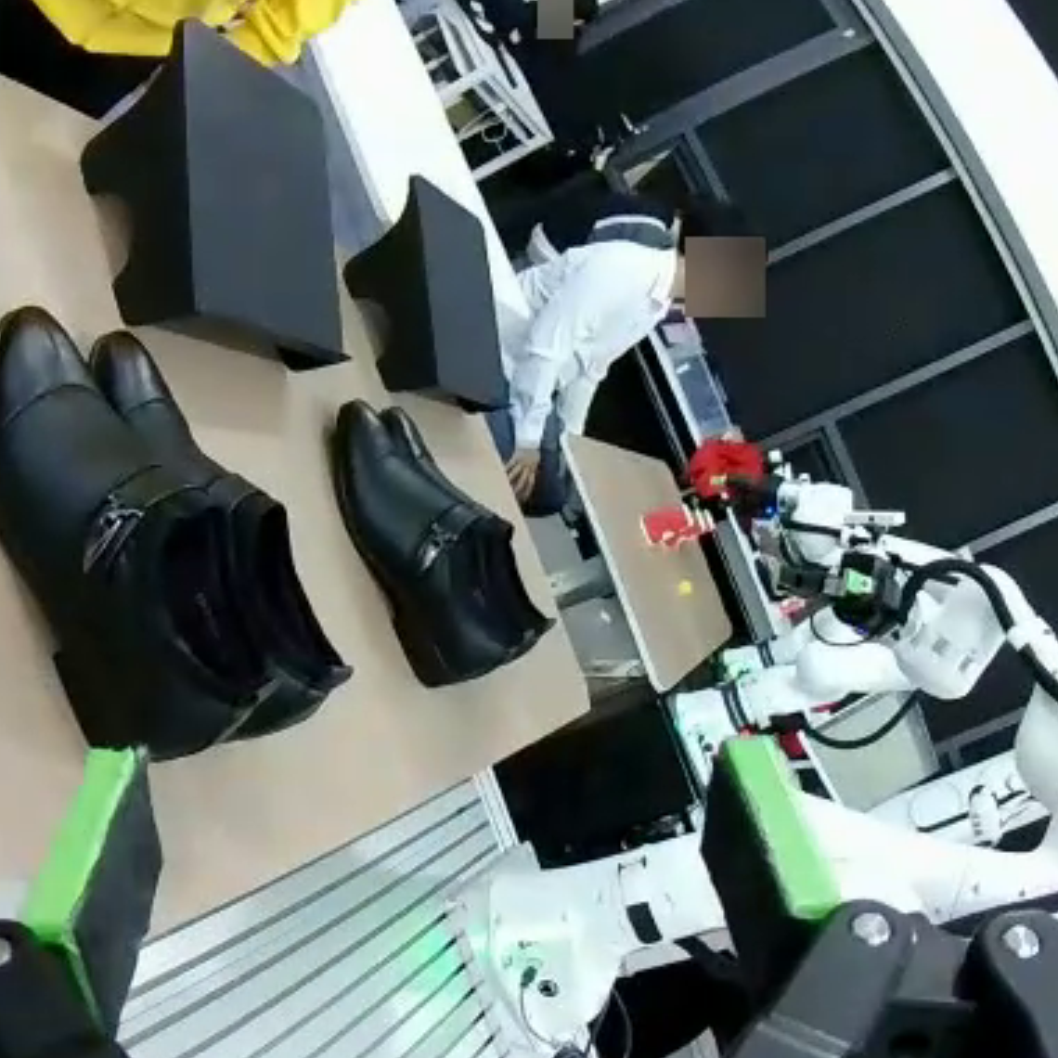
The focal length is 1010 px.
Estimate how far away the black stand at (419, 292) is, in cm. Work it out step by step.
True size ≈ 21.5 cm
Edges: (406, 206), (436, 396)
Apparent size = √((436 - 406)² + (396 - 206)²) = 192 px
Depth = focal length × true size / apparent size = 1010 × 21.5 / 192 = 113.1 cm
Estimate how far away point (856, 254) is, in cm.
445.3
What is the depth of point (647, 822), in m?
2.083
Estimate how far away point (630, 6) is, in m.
4.899
